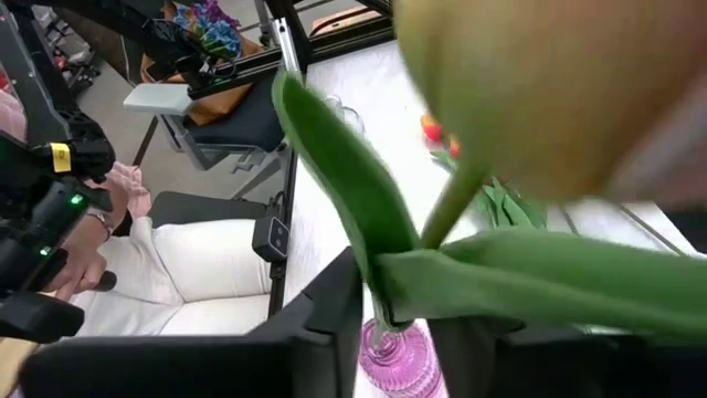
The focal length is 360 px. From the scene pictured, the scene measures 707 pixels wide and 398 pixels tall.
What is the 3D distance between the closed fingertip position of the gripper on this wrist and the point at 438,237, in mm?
24

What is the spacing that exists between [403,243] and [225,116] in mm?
1282

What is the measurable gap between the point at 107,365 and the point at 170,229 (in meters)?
0.780

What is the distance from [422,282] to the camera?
77mm

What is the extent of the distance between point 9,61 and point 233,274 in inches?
16.64

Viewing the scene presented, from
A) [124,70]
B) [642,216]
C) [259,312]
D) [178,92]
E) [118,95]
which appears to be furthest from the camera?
[118,95]

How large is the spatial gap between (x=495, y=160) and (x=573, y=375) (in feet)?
0.116

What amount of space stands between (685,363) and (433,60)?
51 millimetres

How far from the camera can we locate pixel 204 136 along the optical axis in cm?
123.5

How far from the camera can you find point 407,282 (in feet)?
0.268

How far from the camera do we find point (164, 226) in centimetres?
74.8

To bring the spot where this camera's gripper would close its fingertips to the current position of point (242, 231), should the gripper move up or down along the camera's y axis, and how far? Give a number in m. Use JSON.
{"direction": "down", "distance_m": 0.040}

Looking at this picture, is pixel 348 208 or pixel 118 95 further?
pixel 118 95

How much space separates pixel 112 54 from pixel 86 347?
52.08 inches

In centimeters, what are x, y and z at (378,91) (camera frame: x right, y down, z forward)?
(3.5, -19.4, 62.9)

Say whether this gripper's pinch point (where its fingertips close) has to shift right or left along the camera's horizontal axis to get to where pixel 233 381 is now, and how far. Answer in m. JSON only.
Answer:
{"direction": "left", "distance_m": 0.023}

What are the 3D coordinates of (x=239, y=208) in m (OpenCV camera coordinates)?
(-0.270, 0.017, 0.804)

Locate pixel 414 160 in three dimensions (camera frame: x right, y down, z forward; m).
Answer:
(0.081, -0.058, 0.515)

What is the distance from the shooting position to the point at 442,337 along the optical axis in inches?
3.36

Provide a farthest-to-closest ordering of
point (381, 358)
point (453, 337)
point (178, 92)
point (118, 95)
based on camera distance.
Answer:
point (118, 95) → point (178, 92) → point (381, 358) → point (453, 337)

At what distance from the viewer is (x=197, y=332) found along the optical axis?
59.5 cm

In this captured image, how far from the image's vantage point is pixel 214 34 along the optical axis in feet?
3.770

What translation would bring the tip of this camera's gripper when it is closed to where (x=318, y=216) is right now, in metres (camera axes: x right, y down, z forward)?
(-0.067, 0.003, 0.399)

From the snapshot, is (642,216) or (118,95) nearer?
(642,216)

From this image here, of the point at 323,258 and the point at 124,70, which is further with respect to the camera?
the point at 124,70

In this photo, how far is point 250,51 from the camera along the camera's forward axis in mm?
1303

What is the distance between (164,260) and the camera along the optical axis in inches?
26.55
